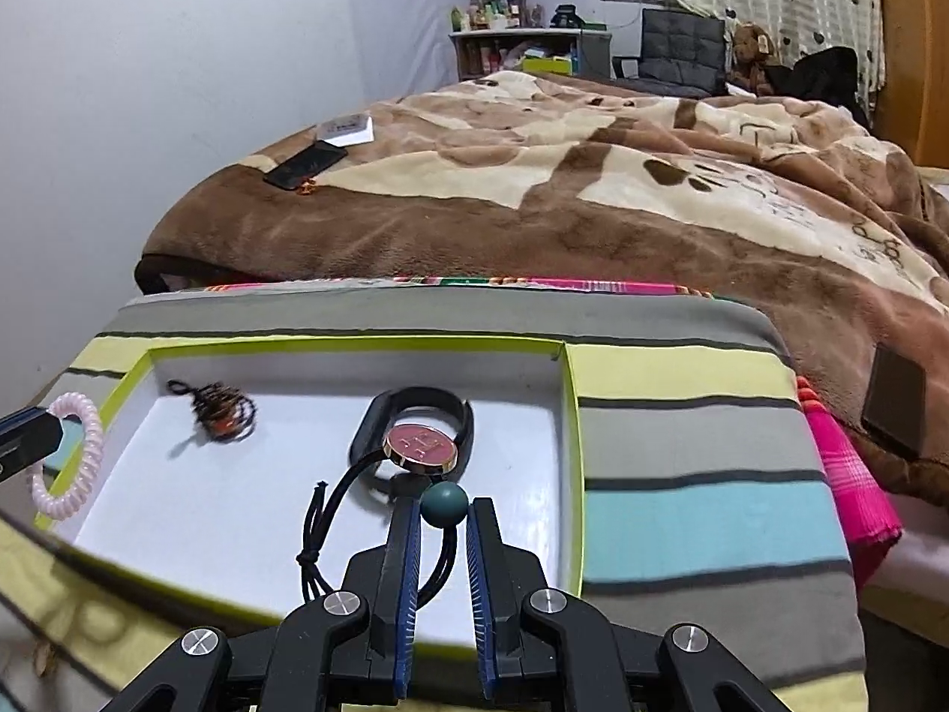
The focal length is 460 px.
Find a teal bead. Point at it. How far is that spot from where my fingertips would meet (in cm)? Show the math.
Where the fingertips would meet: at (442, 524), depth ≈ 12.9 cm
Teal bead: at (443, 504), depth ≈ 11.5 cm
Forward = object depth - fingertip depth = 11.5 - 12.9 = -1.4 cm
Right of the fingertips ≈ 0.0 cm
Down from the fingertips ≈ -0.9 cm
Total distance = √(forward² + right² + down²) = √((-1.4)² + 0.0² + (-0.9)²) = 1.7 cm
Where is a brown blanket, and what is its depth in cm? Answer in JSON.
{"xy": [773, 203], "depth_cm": 51.9}
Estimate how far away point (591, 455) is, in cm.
21.5
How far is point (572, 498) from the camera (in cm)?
17.4
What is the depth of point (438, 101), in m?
0.959
